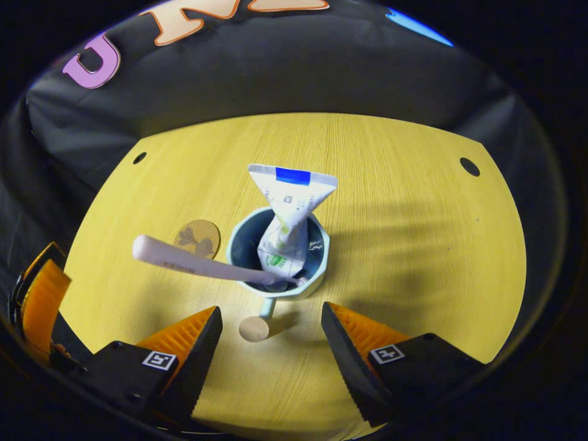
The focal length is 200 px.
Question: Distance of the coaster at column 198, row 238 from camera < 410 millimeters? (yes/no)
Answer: Yes

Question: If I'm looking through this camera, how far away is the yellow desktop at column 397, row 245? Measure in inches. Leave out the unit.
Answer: 9.3

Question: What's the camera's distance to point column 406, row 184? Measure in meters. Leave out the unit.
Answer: 0.280

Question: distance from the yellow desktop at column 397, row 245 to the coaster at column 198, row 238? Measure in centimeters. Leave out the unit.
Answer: 28.8

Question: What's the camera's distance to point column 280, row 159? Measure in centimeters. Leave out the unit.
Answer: 33.1

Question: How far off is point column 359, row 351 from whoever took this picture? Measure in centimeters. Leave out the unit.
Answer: 7.7

